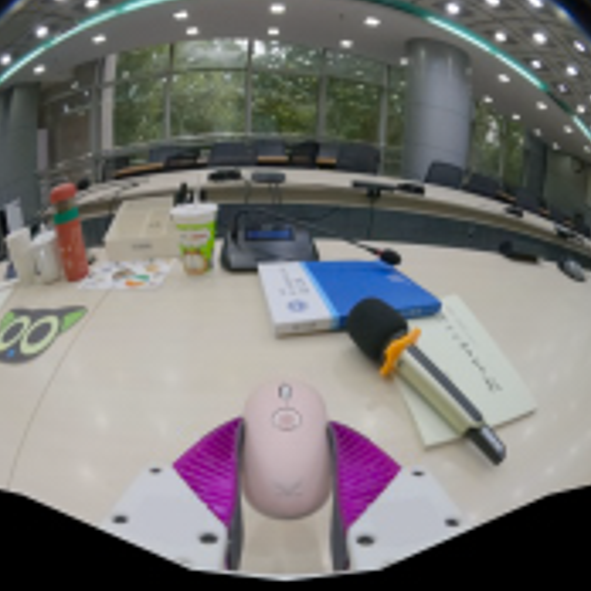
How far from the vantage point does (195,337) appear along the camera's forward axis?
16.08 inches

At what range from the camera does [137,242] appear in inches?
24.35

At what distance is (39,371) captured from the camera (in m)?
0.299

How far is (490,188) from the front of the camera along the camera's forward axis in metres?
3.197

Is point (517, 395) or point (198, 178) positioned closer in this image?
point (517, 395)

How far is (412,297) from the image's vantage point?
0.483 metres

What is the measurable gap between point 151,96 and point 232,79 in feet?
4.721

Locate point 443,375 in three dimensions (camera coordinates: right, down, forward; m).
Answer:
(0.170, 0.089, 0.301)

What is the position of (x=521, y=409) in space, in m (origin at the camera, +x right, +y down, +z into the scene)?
(0.308, 0.147, 0.288)

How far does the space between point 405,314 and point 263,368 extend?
0.801 ft

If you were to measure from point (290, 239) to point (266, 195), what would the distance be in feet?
3.568

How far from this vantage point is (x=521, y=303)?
1.900ft

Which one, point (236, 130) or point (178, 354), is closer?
point (178, 354)

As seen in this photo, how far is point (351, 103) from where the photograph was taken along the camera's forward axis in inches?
182.32

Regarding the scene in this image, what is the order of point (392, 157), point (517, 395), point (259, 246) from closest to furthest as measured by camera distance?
1. point (517, 395)
2. point (259, 246)
3. point (392, 157)

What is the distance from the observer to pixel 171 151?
12.239 ft

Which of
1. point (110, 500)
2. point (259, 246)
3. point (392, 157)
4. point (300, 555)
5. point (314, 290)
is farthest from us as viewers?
point (392, 157)

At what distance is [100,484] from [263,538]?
0.165 metres

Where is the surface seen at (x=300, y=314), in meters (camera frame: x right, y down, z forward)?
(0.007, 0.026, 0.427)

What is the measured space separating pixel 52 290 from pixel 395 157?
6.113 m

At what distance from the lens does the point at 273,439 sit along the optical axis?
0.128 metres

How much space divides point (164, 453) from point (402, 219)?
2.576m

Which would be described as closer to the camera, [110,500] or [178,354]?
[110,500]
